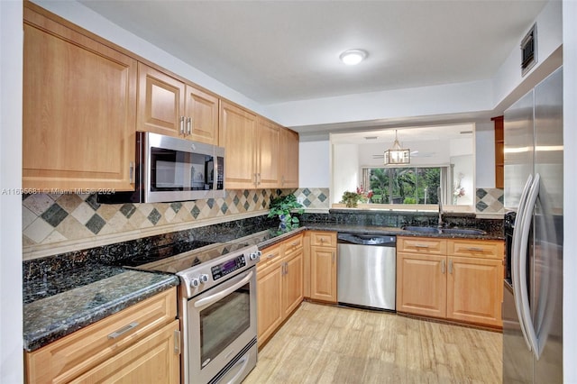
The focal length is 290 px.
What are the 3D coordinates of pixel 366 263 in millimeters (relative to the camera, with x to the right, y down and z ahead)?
(853, 784, 3150)

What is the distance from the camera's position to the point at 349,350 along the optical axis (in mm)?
2426

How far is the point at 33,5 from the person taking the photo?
118cm

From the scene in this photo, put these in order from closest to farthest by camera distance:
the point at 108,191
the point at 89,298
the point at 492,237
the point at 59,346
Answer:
1. the point at 59,346
2. the point at 89,298
3. the point at 108,191
4. the point at 492,237

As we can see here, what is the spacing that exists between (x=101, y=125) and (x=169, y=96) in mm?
510

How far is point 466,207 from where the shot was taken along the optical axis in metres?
3.43

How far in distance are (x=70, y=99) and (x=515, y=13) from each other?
2.49 metres

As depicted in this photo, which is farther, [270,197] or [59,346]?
[270,197]

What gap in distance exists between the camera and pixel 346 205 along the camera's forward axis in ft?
12.9

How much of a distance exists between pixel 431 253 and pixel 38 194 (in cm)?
317

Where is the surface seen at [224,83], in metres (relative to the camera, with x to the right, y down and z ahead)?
(-0.64, -1.09, 2.88)

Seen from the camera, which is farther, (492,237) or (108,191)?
(492,237)

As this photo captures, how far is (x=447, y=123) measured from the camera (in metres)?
3.28

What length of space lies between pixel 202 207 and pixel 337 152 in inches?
117

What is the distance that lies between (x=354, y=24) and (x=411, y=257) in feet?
7.43

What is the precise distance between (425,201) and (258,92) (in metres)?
3.40

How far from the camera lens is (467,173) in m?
4.47

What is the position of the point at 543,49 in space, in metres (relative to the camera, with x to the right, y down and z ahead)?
(1.49, -0.84, 1.69)

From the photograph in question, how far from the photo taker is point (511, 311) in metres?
1.49

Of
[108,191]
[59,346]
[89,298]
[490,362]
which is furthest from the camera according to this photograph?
[490,362]

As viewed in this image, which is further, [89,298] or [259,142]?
[259,142]

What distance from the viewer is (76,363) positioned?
106 centimetres

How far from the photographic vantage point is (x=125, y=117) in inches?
61.9
